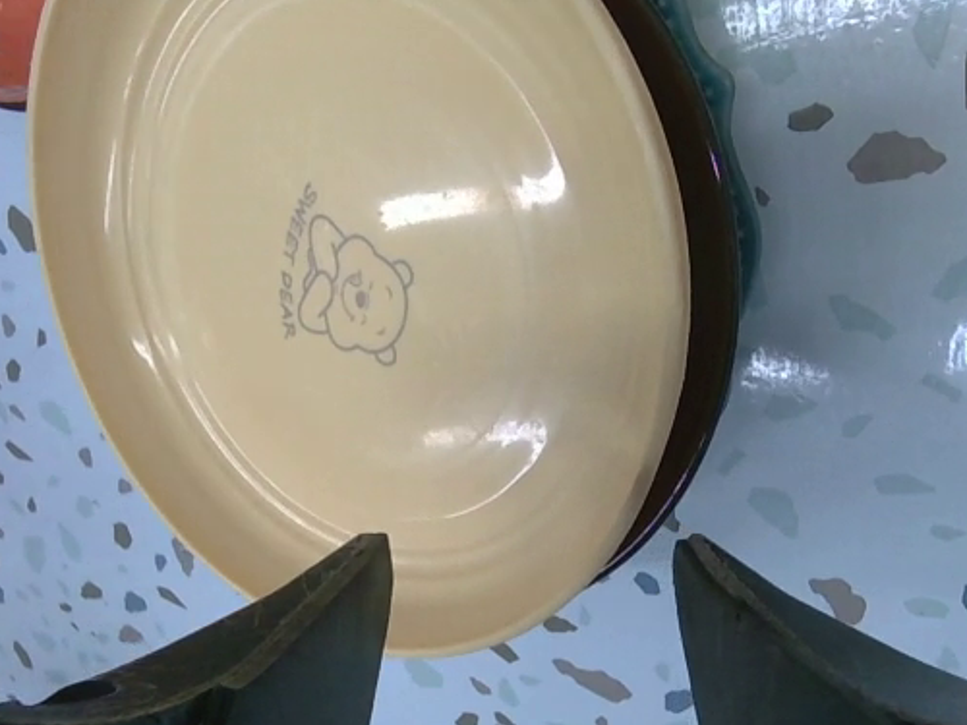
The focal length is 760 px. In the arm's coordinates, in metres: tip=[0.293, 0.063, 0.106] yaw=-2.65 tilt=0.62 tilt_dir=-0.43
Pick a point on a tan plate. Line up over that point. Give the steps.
Tan plate: at (362, 242)
Spot straight below the gripper: (591, 472)
Gap right in the image ≈ -0.069 m
Gap up in the image ≈ 0.048 m
Image right, in the arm's axes = (cos(yaw), sin(yaw)) = (cos(-2.65), sin(-2.65)) = (-0.882, -0.472)
Image up, in the arm's axes = (-sin(yaw), cos(yaw)) = (0.472, -0.882)
Move = gap right · image right + gap up · image up = -0.069 · (-0.882, -0.472) + 0.048 · (0.472, -0.882) = (0.084, -0.010) m
New position = tip + move = (0.293, 0.063) + (0.084, -0.010) = (0.377, 0.053) m
Distance to move = √(0.084² + (-0.010)²) = 0.085 m
Lined up to begin with (within 0.02 m)? 0.085 ≥ 0.02, so no
